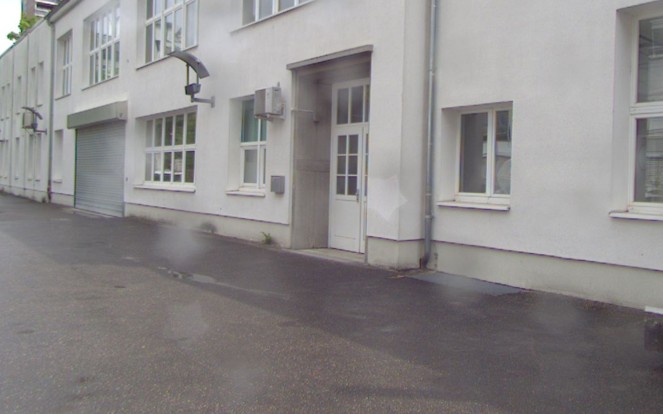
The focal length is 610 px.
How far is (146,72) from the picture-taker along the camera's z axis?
60.2ft

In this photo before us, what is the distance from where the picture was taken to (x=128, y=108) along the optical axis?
774 inches

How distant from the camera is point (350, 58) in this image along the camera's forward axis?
10.7m

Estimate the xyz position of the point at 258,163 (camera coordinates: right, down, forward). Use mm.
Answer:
(-1662, -962, 13769)

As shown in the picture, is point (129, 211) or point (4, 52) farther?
point (4, 52)

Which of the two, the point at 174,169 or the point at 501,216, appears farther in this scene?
the point at 174,169

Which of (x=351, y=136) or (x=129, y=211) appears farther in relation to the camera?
(x=129, y=211)

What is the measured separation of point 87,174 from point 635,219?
20.9m

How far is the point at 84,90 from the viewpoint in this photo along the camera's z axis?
2386 cm

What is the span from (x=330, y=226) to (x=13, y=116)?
1209 inches

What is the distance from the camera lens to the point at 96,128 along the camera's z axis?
2253 cm

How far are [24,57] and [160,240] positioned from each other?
83.8ft

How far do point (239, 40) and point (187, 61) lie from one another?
1.81 metres

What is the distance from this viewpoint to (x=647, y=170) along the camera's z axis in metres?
8.18

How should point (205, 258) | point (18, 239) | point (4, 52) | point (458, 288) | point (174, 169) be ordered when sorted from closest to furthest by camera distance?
point (458, 288), point (205, 258), point (18, 239), point (174, 169), point (4, 52)

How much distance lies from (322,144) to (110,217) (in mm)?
8359

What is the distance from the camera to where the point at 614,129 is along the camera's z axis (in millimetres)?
7632

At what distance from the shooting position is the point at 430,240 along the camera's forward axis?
995cm

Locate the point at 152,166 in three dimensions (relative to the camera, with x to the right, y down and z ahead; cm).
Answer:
(-563, -122, 1899)

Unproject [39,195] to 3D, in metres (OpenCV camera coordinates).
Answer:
(-14.48, -0.54, 29.85)

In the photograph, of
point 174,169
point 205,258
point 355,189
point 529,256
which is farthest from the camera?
point 174,169

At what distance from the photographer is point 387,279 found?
9877 millimetres

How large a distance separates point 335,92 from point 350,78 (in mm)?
551
